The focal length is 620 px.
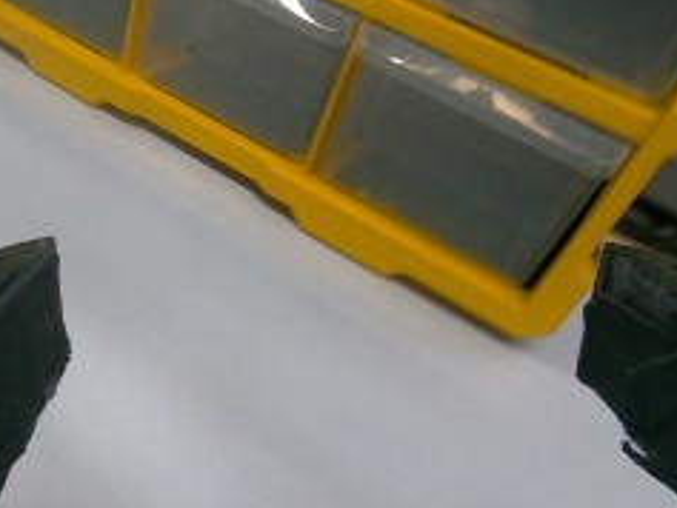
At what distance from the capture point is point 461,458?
0.242m

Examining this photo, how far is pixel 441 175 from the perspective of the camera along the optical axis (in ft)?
0.949

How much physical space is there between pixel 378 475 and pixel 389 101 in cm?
15.9

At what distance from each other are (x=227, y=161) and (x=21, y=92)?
125mm

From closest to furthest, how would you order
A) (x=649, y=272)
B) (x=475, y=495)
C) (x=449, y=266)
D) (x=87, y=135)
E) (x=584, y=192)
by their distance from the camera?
(x=649, y=272) < (x=475, y=495) < (x=584, y=192) < (x=449, y=266) < (x=87, y=135)

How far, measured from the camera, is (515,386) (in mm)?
285

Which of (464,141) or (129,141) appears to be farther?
(129,141)

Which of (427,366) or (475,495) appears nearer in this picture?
(475,495)

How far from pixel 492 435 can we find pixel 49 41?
306 millimetres

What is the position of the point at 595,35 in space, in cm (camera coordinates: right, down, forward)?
(9.5, -8.2, 24.3)

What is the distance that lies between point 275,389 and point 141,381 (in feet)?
0.165

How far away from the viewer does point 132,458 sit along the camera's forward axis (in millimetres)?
191

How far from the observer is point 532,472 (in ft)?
0.820

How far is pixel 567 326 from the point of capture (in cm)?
33.7

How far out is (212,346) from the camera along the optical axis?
0.238m

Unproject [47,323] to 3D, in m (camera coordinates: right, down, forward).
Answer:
(-0.042, 0.010, 0.086)

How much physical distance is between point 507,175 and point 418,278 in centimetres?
6.3

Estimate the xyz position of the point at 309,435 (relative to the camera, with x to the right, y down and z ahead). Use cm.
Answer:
(-1.1, 6.5, 22.4)

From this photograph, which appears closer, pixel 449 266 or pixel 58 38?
pixel 449 266

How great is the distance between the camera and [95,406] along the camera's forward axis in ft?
0.654

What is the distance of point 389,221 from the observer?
0.307m

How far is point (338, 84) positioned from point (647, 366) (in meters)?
0.221

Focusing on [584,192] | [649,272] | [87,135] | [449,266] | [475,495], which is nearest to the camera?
[649,272]
